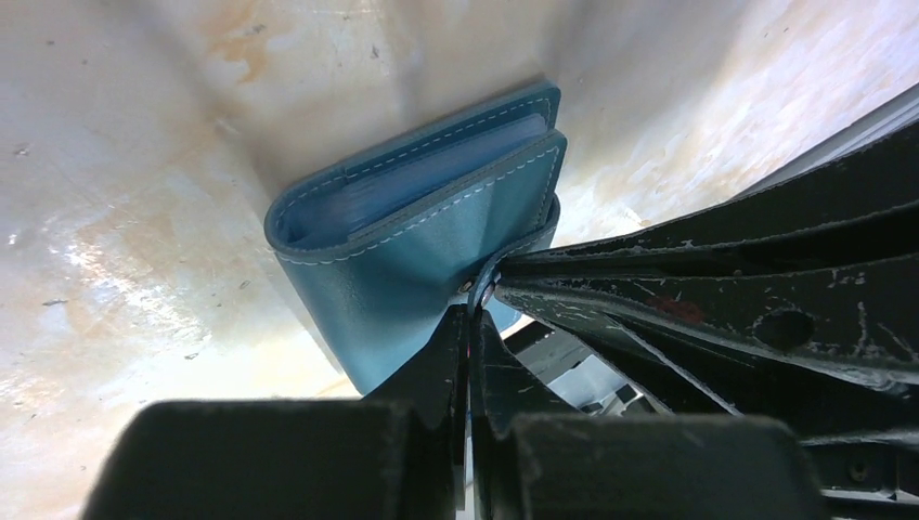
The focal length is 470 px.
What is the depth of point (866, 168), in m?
0.085
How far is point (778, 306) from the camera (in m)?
0.086
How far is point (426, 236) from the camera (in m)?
0.108
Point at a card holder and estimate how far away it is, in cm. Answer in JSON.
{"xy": [387, 228], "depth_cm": 9.9}
